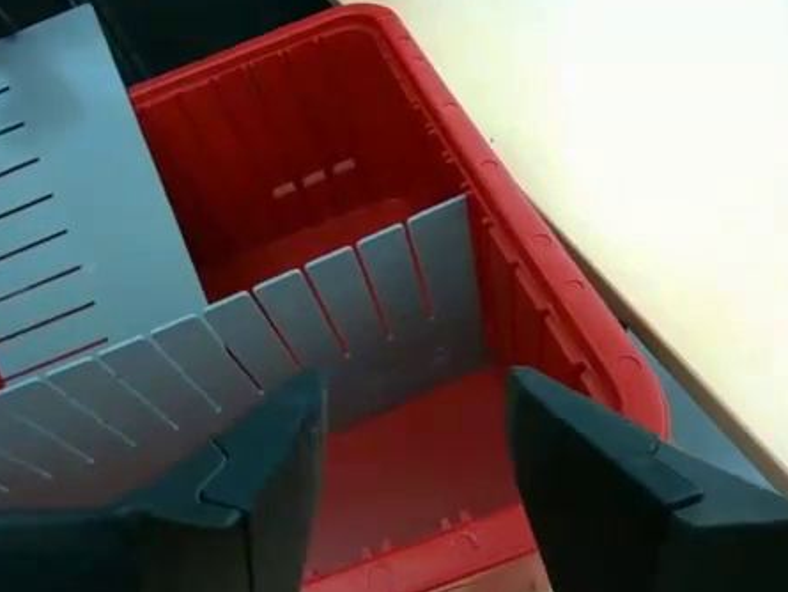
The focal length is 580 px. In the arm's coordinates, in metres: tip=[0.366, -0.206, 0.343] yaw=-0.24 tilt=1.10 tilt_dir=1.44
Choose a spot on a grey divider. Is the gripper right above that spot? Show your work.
Grey divider: at (238, 321)
Where the gripper would land: (471, 582)
Offset right in the picture ≈ -0.120 m
Offset up in the picture ≈ 0.156 m
Picture right, in the arm's axes = (cos(yaw), sin(yaw)) = (cos(-0.24), sin(-0.24)) = (0.971, -0.238)
Picture up, in the arm's axes = (-sin(yaw), cos(yaw)) = (0.238, 0.971)
Move = offset right * picture right + offset up * picture up = -0.120 * (0.971, -0.238) + 0.156 * (0.238, 0.971) = (-0.079, 0.180) m
New position = tip + move = (0.366, -0.206) + (-0.079, 0.180) = (0.287, -0.026) m
Length of the move = sqrt((-0.079)^2 + 0.180^2) = 0.197 m
Lined up (within 0.02 m)? 0.197 >= 0.02, so no
